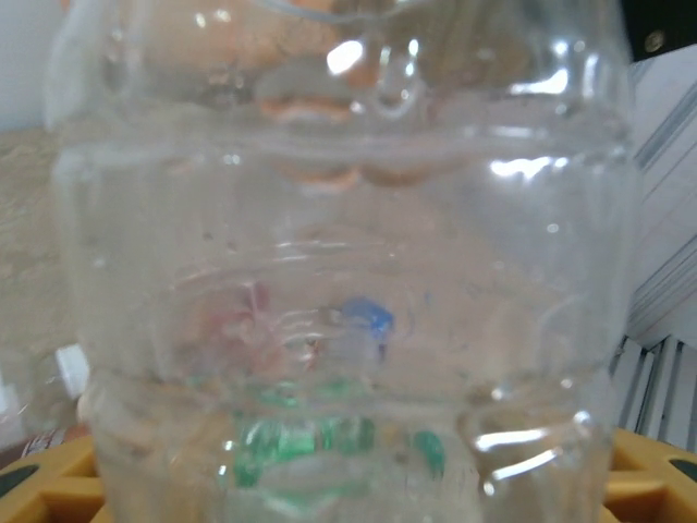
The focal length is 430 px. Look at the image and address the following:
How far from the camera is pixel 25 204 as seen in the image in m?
0.459

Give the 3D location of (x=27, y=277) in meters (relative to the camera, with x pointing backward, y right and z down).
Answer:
(-0.396, -0.298, 0.017)

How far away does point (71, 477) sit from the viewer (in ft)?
0.202

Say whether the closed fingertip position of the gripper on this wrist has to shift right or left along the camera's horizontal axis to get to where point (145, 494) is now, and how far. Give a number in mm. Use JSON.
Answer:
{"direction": "left", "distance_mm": 29}

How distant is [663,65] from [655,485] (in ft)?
2.011

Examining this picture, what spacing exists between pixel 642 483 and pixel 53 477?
8.2cm

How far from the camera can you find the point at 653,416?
0.486 meters

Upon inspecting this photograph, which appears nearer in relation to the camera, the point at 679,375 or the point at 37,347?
the point at 37,347

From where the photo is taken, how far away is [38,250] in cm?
42.1

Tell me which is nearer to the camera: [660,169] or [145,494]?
[145,494]

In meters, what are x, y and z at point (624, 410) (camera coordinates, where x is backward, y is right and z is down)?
(-0.491, 0.328, 0.177)

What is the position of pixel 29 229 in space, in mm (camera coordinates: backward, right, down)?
(-436, -327, -31)

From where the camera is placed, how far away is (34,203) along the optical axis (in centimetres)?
46.4

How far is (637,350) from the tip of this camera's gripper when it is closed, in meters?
0.642

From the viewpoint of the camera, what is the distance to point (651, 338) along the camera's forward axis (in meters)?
0.611

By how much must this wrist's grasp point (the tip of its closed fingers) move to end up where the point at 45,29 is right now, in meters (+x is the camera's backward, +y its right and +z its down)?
(-0.424, -0.369, -0.316)

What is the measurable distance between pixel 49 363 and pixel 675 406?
2.135 feet

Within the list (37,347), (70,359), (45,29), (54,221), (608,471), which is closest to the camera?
(608,471)

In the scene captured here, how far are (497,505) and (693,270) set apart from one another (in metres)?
0.668

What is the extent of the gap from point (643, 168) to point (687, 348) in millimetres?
264

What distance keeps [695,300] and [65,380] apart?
724 millimetres

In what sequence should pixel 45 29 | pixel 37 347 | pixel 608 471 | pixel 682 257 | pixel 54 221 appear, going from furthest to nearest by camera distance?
pixel 682 257
pixel 45 29
pixel 54 221
pixel 37 347
pixel 608 471

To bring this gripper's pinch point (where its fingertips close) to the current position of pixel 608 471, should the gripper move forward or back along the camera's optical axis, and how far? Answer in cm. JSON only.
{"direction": "back", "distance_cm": 3.5}

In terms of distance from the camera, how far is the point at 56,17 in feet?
1.702

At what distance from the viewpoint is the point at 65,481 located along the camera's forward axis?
0.198ft

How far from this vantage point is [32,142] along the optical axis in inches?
21.06

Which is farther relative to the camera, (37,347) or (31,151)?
(31,151)
